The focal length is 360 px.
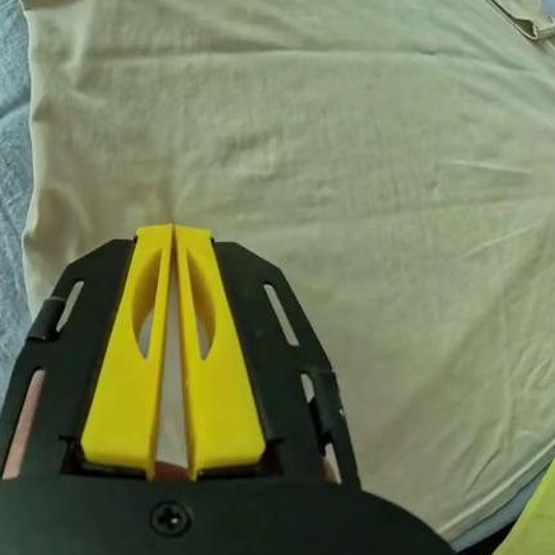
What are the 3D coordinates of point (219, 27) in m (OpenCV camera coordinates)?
(-0.032, -0.180, 0.219)

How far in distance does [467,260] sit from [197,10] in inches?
11.09

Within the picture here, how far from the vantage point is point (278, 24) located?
0.236 metres

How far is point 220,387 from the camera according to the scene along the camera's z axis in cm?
7.5

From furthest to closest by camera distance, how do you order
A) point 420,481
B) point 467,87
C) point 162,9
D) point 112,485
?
point 467,87 → point 420,481 → point 162,9 → point 112,485

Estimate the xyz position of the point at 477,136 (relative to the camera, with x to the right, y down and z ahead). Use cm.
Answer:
(19.2, -12.0, 29.9)

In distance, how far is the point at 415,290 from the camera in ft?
0.850

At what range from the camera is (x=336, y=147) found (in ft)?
0.800

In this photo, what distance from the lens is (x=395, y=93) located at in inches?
10.55

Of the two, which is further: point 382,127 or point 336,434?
point 382,127

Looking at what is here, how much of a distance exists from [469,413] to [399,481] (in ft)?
0.264

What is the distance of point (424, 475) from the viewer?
0.260 metres

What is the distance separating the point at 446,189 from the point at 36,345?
29.7 centimetres

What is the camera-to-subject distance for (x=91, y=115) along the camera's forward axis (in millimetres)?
181

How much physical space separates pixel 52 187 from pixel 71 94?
6.3cm

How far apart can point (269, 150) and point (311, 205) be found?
45mm

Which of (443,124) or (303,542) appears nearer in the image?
(303,542)

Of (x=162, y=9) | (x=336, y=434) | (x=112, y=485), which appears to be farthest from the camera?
(x=162, y=9)

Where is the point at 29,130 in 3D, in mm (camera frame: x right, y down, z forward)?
(-143, -87, 164)

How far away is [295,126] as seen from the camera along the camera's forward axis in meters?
0.234

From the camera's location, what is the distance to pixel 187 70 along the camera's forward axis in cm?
20.9

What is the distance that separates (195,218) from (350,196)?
0.355 feet

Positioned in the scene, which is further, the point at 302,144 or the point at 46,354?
the point at 302,144
